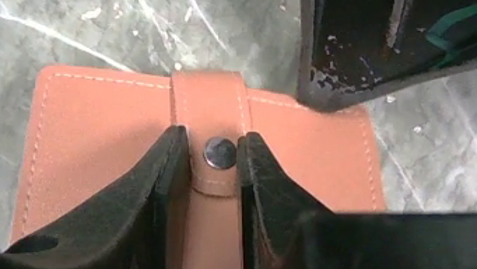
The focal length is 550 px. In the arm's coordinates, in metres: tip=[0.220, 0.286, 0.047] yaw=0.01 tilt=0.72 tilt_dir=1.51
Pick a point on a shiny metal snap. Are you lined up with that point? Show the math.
Shiny metal snap: pixel (220, 153)
Where the gripper would land if lowered straight down: (223, 131)
Error right in the image: about -0.001 m
Error up in the image: about -0.006 m
Image right, in the arm's axes = (cos(yaw), sin(yaw)) = (cos(0.01), sin(0.01)) = (1.000, 0.010)
Image up, in the arm's axes = (-sin(yaw), cos(yaw)) = (-0.010, 1.000)
Move = error right * image right + error up * image up = -0.001 * (1.000, 0.010) + (-0.006) * (-0.010, 1.000) = (-0.001, -0.006) m
Goal = tip + move = (0.220, 0.286) + (-0.001, -0.006) = (0.219, 0.280) m
Distance to move = sqrt((-0.001)^2 + (-0.006)^2) = 0.006 m
Lined up (within 0.02 m)? 0.006 < 0.02, so yes
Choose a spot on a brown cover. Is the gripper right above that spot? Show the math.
Brown cover: pixel (95, 119)
Where the gripper would land if lowered straight down: (223, 131)
Error right in the image: about -0.036 m
Error up in the image: about 0.002 m
Image right, in the arm's axes = (cos(yaw), sin(yaw)) = (cos(0.01), sin(0.01)) = (1.000, 0.010)
Image up, in the arm's axes = (-sin(yaw), cos(yaw)) = (-0.010, 1.000)
Move = error right * image right + error up * image up = -0.036 * (1.000, 0.010) + 0.002 * (-0.010, 1.000) = (-0.036, 0.002) m
Goal = tip + move = (0.220, 0.286) + (-0.036, 0.002) = (0.184, 0.288) m
Distance to move = sqrt((-0.036)^2 + 0.002^2) = 0.036 m
Lined up (within 0.02 m)? 0.036 >= 0.02, so no
